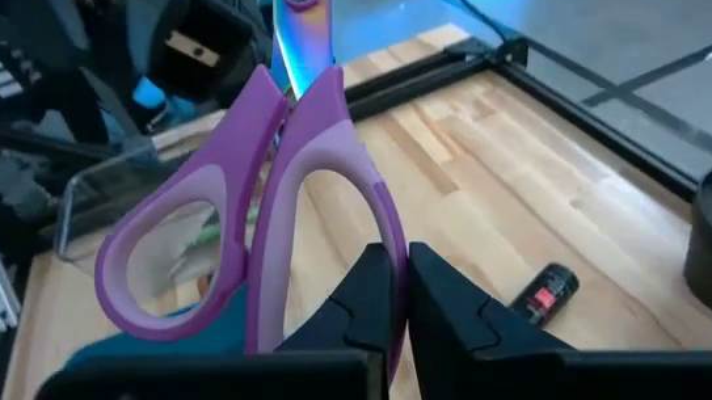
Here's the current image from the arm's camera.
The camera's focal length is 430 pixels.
I need to know: is the surface at (582, 276) over 20 inches from the camera?
Nope.
Now find how far the surface at (199, 280) is from the surface at (582, 276). Use inches.
16.2 inches.
what is distance of the surface at (643, 36) to the camera
Use inches.
84.6 inches.
Is the gap between the camera and the surface at (199, 280) smaller than 9 inches?
Nope.
whether the surface at (657, 85) is farther from the viewer than the surface at (698, 344)
Yep.
ok so the surface at (552, 186) and the surface at (68, 113), which one is further away from the camera in this shot
The surface at (68, 113).
